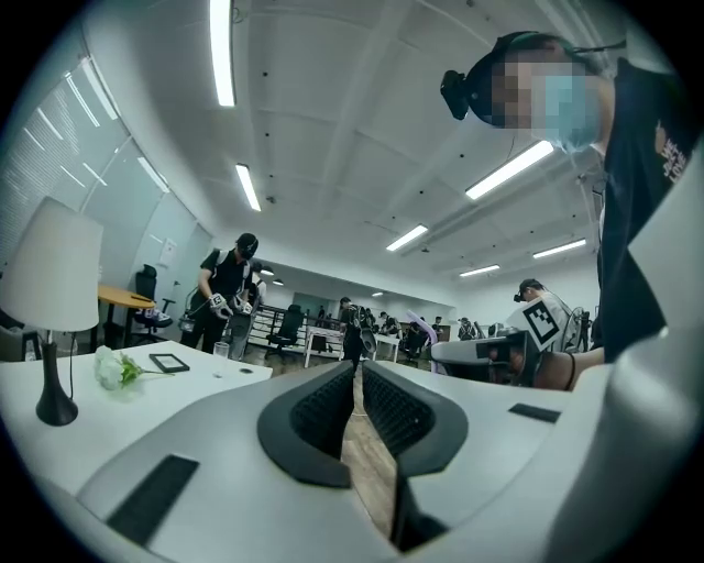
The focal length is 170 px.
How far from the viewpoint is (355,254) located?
4.896 metres

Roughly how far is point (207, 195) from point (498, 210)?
6.109m

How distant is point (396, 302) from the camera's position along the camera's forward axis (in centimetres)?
589.1

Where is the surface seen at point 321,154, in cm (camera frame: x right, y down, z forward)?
(-57.7, -229.7, 258.9)

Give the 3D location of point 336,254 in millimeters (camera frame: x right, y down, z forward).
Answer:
(-491, -714, 4679)

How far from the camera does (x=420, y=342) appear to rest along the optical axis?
15.348 feet

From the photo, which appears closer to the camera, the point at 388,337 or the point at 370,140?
the point at 370,140

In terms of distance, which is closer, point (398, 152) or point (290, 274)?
point (398, 152)

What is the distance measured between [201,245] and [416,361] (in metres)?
6.520

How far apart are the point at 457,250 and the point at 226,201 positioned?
21.309 ft

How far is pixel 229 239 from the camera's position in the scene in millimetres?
3657

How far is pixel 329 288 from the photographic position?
604.2cm

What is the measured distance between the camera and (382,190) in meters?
3.261

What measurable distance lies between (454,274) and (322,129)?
629.0 centimetres

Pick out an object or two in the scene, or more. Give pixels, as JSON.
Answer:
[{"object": "clear cup", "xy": [219, 350]}]

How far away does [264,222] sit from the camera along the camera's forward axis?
4.109m

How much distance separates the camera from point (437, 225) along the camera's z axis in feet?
12.543

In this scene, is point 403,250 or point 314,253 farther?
point 403,250
